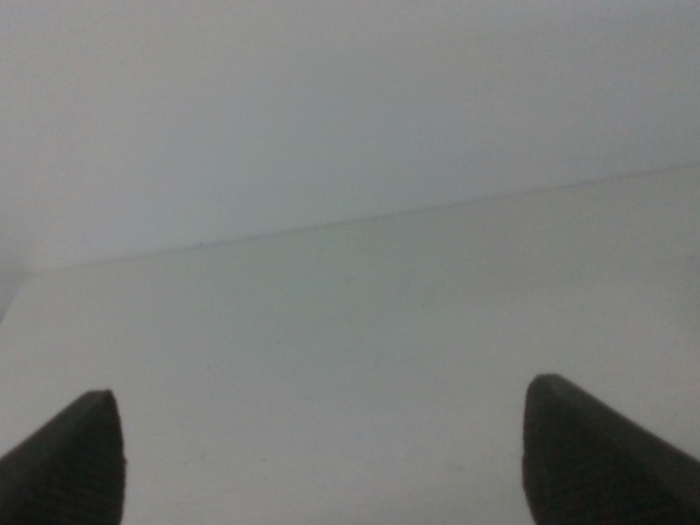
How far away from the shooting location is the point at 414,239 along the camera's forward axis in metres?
0.615

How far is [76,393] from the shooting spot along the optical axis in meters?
0.454

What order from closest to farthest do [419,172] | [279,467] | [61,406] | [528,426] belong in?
1. [528,426]
2. [279,467]
3. [61,406]
4. [419,172]

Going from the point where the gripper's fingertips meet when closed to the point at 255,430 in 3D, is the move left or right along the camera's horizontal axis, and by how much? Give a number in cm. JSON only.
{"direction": "left", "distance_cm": 5.5}

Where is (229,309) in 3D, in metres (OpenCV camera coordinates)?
(-0.099, 0.039, 0.536)

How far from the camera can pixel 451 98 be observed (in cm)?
62.8

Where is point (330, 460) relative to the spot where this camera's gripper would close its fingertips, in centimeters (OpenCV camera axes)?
(-0.8, 8.2, 25.0)

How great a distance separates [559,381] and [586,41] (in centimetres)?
59.0

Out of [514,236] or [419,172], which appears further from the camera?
[419,172]

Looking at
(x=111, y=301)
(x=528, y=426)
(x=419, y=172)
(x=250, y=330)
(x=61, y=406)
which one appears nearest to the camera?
(x=528, y=426)

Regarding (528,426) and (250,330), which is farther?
(250,330)

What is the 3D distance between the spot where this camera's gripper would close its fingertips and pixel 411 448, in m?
0.265

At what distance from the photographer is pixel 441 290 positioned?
52.6 cm

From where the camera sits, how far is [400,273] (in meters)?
0.559

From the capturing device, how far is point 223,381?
0.448 m

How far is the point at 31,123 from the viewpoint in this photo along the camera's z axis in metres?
0.581

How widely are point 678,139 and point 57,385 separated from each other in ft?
2.018

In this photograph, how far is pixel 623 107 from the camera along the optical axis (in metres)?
0.657

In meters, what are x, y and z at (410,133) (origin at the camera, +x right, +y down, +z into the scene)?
(0.058, -0.124, 0.637)

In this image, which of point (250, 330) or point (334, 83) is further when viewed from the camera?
point (334, 83)

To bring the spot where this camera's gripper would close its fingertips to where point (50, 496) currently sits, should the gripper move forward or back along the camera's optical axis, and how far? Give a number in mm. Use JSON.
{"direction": "back", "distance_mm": 31}

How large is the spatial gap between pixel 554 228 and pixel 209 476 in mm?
383

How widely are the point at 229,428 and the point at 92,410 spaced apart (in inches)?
12.24

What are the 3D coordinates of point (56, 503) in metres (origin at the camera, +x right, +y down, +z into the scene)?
(-0.040, 0.033, 0.089)

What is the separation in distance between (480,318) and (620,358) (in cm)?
9.7

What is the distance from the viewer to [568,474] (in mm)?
102

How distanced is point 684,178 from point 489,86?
21.5 cm
